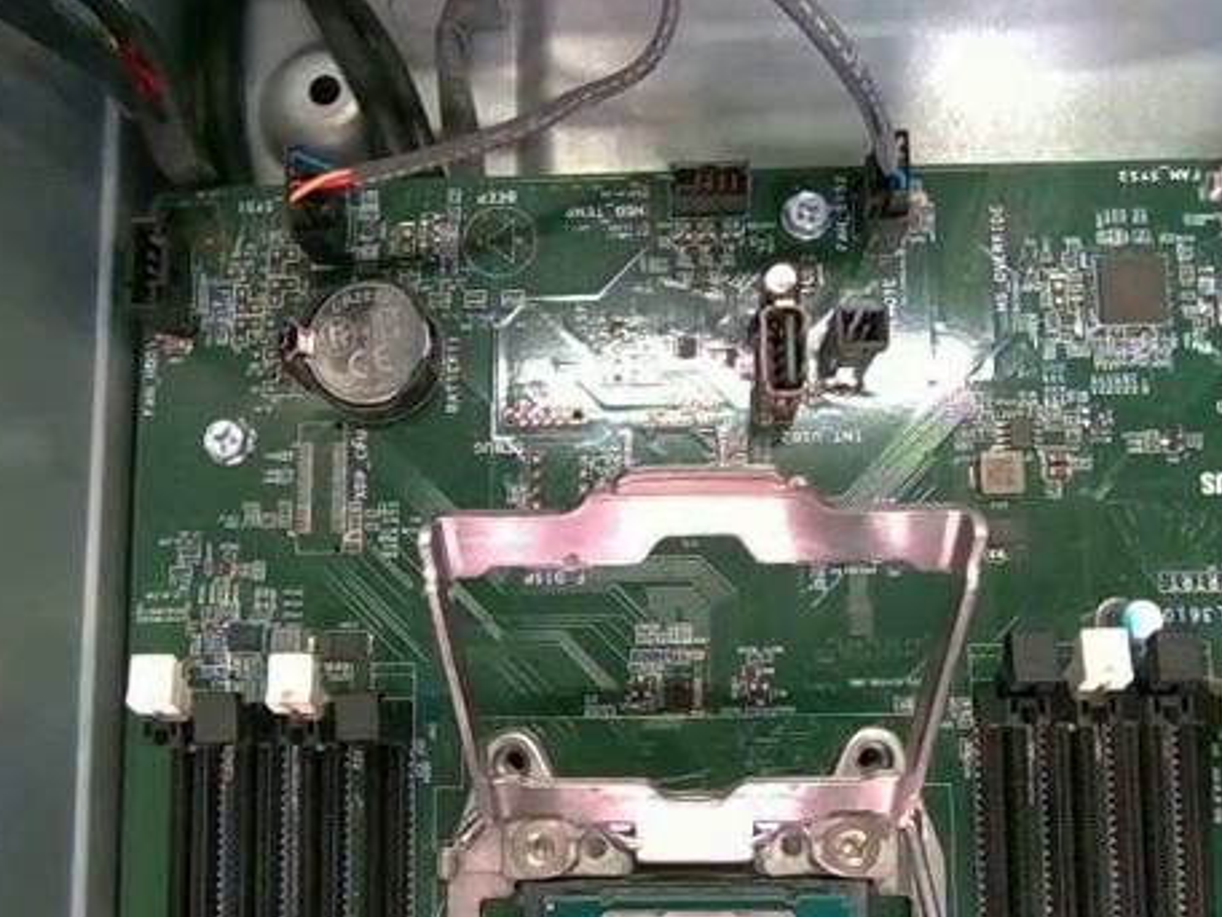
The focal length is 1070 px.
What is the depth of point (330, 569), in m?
0.170
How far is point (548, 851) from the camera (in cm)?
15.9
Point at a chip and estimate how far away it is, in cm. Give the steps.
Pixel: (1134, 285)
Edge pixels: (1097, 289), (1169, 289)
Apparent size = 1169 − 1097 = 72 px
Physical size ≈ 1.2 cm
Distance from the camera = focal length × physical size / apparent size = 1070 × 1.2 / 72 = 17.8 cm
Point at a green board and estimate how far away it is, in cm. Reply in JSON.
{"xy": [590, 312], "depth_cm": 17.3}
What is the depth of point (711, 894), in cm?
15.4
